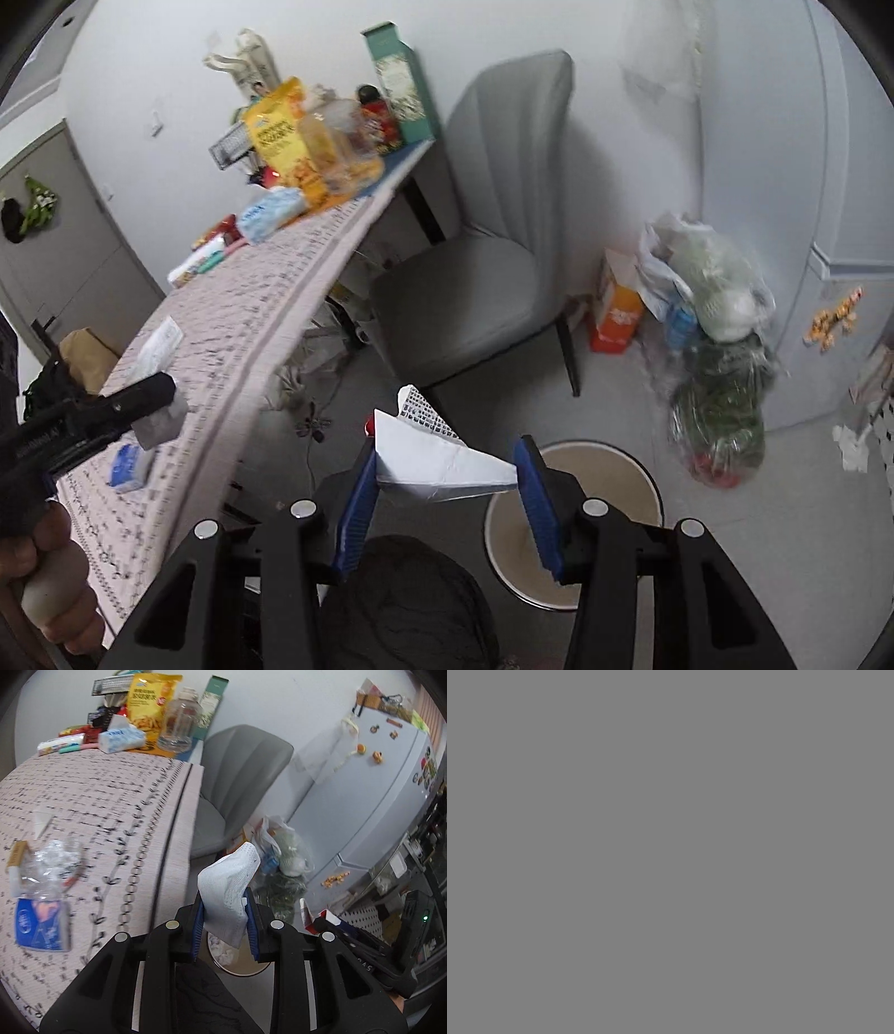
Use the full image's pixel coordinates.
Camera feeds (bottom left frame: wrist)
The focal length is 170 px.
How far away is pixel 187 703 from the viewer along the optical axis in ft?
1.206

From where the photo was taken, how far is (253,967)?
467 millimetres

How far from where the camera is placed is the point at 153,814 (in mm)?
251

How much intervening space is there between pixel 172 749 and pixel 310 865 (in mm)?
853

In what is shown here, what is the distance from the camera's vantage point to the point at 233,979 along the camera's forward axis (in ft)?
2.347

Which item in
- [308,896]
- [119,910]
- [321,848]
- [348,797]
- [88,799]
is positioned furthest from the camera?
[308,896]

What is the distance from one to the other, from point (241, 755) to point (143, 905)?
767 millimetres

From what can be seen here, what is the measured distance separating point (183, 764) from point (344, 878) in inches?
39.68

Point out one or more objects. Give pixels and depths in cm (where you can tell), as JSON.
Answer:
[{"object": "crumpled white tissue", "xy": [231, 882], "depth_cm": 10.2}, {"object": "tall green box", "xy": [212, 703], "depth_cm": 57.9}, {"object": "clear jar", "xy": [178, 722]}, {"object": "fridge", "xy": [377, 788]}, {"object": "yellow snack bag", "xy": [149, 700]}, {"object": "grey chair", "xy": [237, 776], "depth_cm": 74.3}]

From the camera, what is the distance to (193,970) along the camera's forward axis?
271 mm

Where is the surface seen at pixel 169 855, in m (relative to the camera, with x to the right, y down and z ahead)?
(-0.069, 0.007, 0.212)

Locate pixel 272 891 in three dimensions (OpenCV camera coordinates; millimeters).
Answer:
(274, 235, 924)

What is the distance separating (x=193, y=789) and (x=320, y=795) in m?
0.854

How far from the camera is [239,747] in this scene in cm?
71.3

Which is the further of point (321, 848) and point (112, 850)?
point (321, 848)

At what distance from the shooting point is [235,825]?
68.7 cm

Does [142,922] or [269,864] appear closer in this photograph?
[142,922]

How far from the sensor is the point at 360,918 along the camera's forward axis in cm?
130.3
